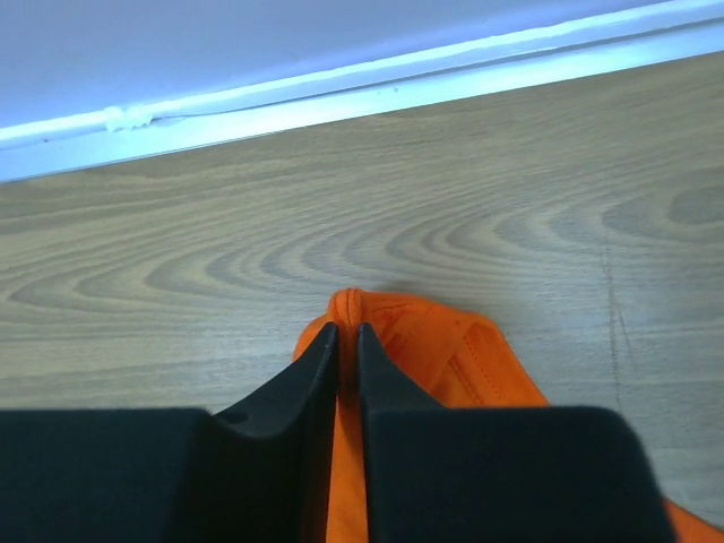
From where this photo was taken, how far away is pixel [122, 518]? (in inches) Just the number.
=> 1.2
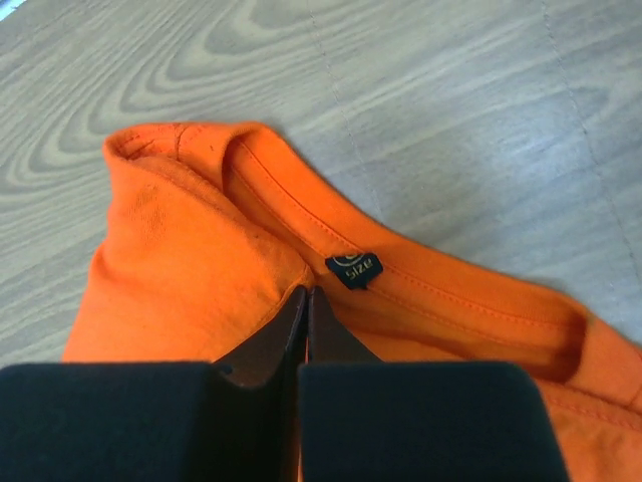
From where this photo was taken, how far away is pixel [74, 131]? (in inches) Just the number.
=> 6.9
